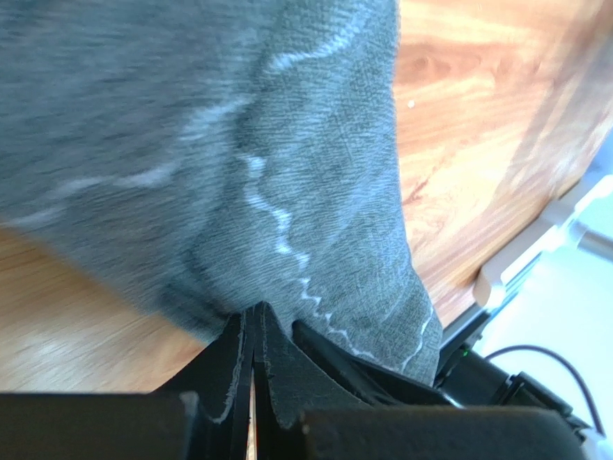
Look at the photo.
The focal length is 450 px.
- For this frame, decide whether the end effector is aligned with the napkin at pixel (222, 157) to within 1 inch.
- No
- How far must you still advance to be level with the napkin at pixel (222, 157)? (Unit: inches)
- 0.5 inches
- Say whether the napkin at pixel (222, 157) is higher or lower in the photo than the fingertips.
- Higher
